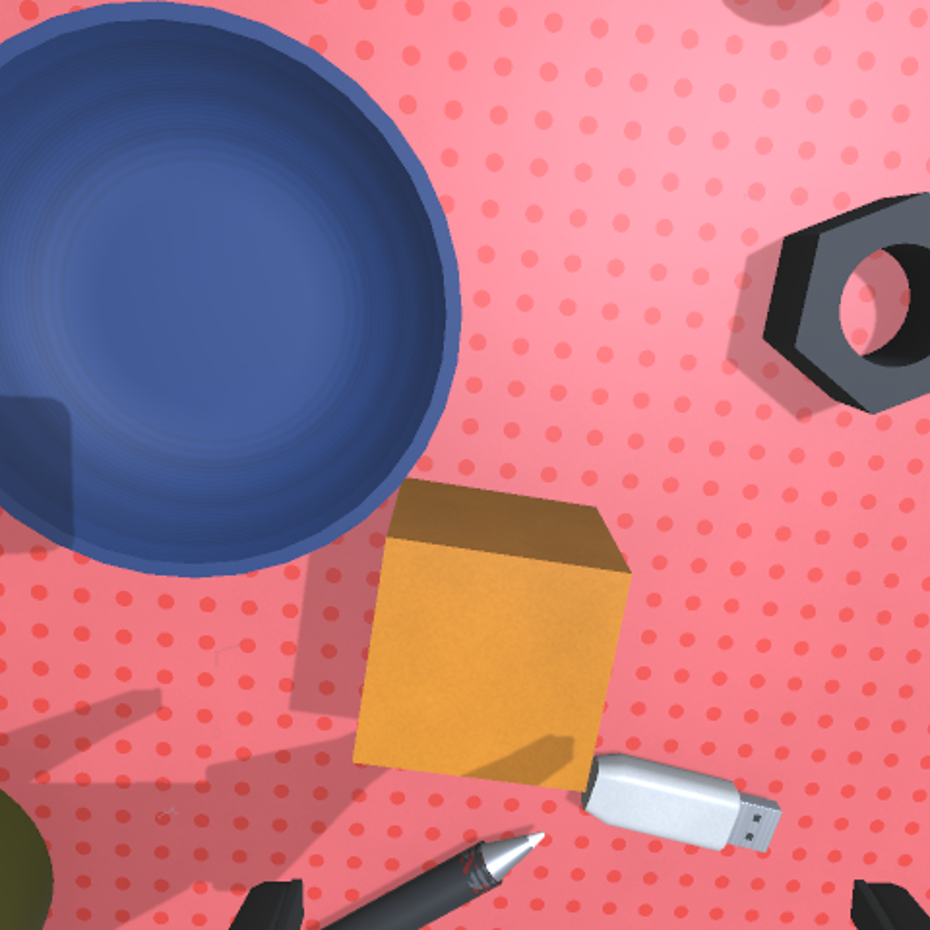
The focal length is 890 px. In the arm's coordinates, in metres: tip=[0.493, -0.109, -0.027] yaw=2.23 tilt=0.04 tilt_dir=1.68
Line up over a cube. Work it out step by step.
Cube: pixel (491, 636)
Spot straight below the gripper: (534, 653)
Offset right in the picture ≈ -0.008 m
Offset up in the picture ≈ 0.004 m
Picture right, in the arm's axes = (cos(yaw), sin(yaw)) = (cos(2.23), sin(2.23)) = (-0.612, 0.790)
Picture up, in the arm's axes = (-sin(yaw), cos(yaw)) = (-0.790, -0.612)
Move = offset right · picture right + offset up · picture up = -0.008 · (-0.612, 0.790) + 0.004 · (-0.790, -0.612) = (0.002, -0.009) m
Target = tip + move = (0.493, -0.109) + (0.002, -0.009) = (0.495, -0.118) m
Length of the move = √(0.002² + (-0.009)²) = 0.009 m
Lined up to begin with (within 0.02 m)? 0.009 < 0.02, so yes
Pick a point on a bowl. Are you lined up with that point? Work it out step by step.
Bowl: pixel (173, 289)
Spot straight below the gripper: (534, 653)
Offset right in the picture ≈ -0.074 m
Offset up in the picture ≈ 0.063 m
Picture right, in the arm's axes = (cos(yaw), sin(yaw)) = (cos(2.23), sin(2.23)) = (-0.612, 0.790)
Picture up, in the arm's axes = (-sin(yaw), cos(yaw)) = (-0.790, -0.612)
Move = offset right · picture right + offset up · picture up = -0.074 · (-0.612, 0.790) + 0.063 · (-0.790, -0.612) = (-0.004, -0.097) m
Target = tip + move = (0.493, -0.109) + (-0.004, -0.097) = (0.489, -0.206) m
Length of the move = √((-0.004)² + (-0.097)²) = 0.097 m
Lined up (within 0.02 m)? 0.097 ≥ 0.02, so no
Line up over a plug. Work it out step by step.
Plug: pixel (677, 805)
Spot straight below the gripper: (534, 653)
Offset right in the picture ≈ 0.037 m
Offset up in the picture ≈ -0.055 m
Picture right, in the arm's axes = (cos(yaw), sin(yaw)) = (cos(2.23), sin(2.23)) = (-0.612, 0.790)
Picture up, in the arm's axes = (-sin(yaw), cos(yaw)) = (-0.790, -0.612)
Move = offset right · picture right + offset up · picture up = 0.037 · (-0.612, 0.790) + (-0.055) · (-0.790, -0.612) = (0.021, 0.063) m
Target = tip + move = (0.493, -0.109) + (0.021, 0.063) = (0.514, -0.046) m
Length of the move = √(0.021² + 0.063²) = 0.066 m
Lined up to begin with (within 0.02 m)? 0.066 ≥ 0.02, so no
